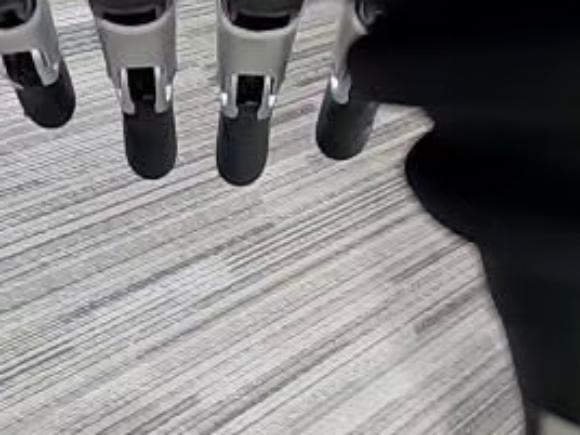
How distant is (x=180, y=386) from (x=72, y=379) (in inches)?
4.03

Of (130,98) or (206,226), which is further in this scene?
(206,226)

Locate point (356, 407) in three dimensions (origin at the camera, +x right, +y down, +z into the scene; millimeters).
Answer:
(69, 202, 716)

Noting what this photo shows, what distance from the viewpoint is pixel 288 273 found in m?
0.710

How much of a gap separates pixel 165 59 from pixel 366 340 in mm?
637

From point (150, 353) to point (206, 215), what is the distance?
15.2cm

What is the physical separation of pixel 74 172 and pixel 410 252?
0.411 metres

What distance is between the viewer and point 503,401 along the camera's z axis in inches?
33.39

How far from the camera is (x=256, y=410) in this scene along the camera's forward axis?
646mm

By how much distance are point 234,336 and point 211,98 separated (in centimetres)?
25.0

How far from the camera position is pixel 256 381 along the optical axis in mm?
655

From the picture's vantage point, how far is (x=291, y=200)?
2.420 ft

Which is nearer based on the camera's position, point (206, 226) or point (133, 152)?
point (133, 152)

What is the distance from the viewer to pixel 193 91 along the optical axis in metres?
0.702

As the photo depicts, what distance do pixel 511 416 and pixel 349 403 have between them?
0.833 feet

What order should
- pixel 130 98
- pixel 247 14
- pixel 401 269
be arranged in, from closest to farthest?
pixel 247 14, pixel 130 98, pixel 401 269

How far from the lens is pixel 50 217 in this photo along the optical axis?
1.897 feet

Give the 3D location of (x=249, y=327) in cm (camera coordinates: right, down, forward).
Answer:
(-4.0, 11.0, 66.6)

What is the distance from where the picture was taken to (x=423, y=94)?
6.3 cm

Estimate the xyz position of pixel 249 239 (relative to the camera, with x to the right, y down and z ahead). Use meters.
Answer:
(-0.042, 0.022, 0.694)

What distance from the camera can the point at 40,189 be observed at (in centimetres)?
58.0

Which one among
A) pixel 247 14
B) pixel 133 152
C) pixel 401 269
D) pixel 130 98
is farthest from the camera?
pixel 401 269
